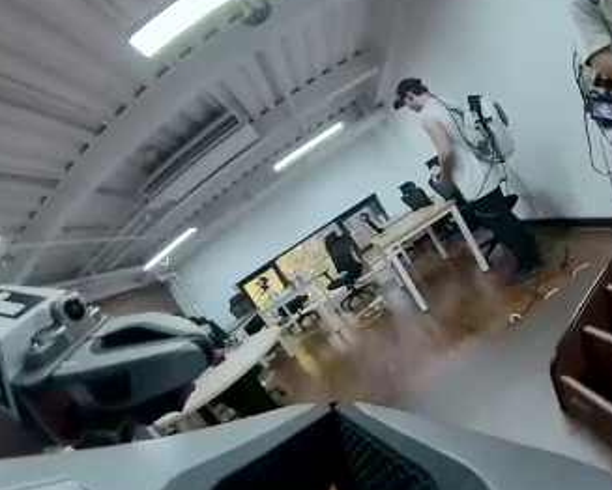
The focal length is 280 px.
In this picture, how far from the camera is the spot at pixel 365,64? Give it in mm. Roughly 3459mm from the viewpoint.
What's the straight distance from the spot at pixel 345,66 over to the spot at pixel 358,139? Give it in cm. 116.0cm or so.
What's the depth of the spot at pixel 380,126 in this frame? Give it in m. Roughly 4.271m from the viewpoint.
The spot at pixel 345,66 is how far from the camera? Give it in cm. That's 349.2cm.
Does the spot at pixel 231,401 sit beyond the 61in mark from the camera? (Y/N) Y
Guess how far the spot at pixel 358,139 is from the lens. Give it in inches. The depth is 170.6in.
